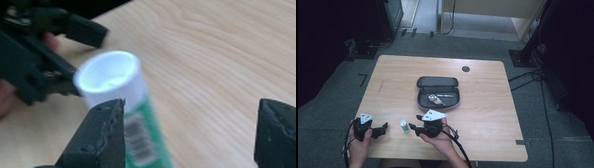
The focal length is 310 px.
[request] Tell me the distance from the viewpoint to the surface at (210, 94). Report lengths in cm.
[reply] 23.6
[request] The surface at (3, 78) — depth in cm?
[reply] 22.5
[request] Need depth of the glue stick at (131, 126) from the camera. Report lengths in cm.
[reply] 13.8
